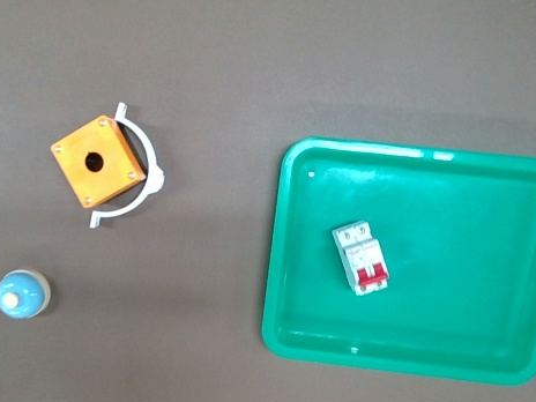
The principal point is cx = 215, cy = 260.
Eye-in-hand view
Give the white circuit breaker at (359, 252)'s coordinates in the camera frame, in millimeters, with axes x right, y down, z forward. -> 155, -9, 480
